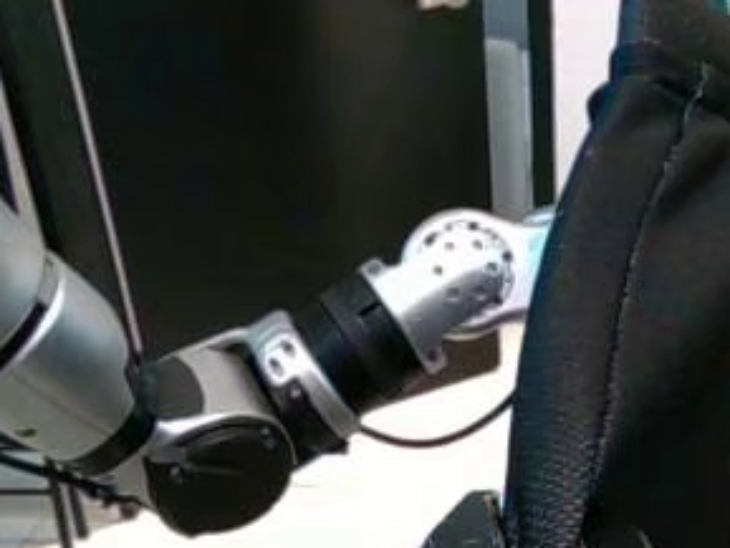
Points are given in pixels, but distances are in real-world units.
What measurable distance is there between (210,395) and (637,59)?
372mm

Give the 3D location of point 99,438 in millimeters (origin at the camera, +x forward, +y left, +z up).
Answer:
(442, 114, -71)

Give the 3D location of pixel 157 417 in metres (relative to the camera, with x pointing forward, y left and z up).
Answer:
(0.461, 0.093, -0.065)

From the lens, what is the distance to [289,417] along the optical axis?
0.48 metres

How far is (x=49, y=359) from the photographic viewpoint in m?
0.41

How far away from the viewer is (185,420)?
462 mm

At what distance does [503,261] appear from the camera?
48.9cm

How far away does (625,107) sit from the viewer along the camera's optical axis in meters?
0.12

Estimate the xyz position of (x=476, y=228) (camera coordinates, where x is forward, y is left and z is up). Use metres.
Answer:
(0.496, -0.054, 0.022)

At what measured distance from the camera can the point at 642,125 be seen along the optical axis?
0.12 metres

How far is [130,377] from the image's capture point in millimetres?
450

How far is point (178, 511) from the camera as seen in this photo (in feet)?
1.57

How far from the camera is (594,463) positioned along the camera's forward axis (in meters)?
0.09
